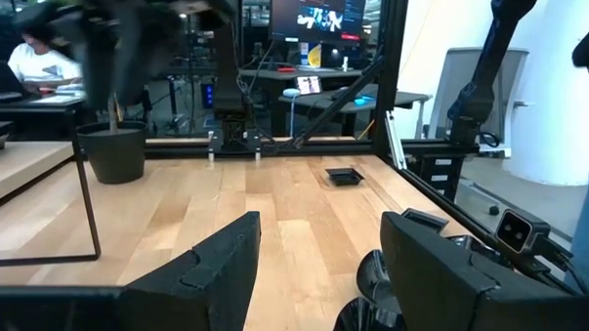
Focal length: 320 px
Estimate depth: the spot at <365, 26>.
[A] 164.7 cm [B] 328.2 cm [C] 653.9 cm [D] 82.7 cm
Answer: [A] 164.7 cm
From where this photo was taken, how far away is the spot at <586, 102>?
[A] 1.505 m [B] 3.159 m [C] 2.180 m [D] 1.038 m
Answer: [C] 2.180 m
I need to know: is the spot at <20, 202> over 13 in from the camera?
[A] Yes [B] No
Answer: [A] Yes
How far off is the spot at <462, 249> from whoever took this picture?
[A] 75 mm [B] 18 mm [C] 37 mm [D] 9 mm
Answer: [A] 75 mm
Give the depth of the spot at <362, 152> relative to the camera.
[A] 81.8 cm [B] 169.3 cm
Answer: [A] 81.8 cm
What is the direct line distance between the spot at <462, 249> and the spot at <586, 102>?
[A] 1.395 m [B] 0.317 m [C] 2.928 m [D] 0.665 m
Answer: [C] 2.928 m
